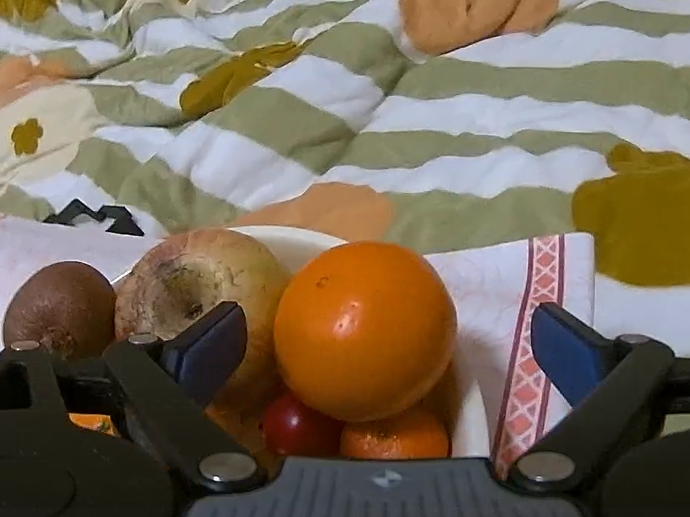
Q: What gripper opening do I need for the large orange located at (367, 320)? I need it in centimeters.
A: 5 cm.
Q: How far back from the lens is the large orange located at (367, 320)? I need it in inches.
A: 6 in.
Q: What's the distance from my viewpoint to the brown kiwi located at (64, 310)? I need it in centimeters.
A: 17 cm.
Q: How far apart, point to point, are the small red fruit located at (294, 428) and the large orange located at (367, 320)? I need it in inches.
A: 2 in.
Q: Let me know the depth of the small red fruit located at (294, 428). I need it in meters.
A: 0.17 m.
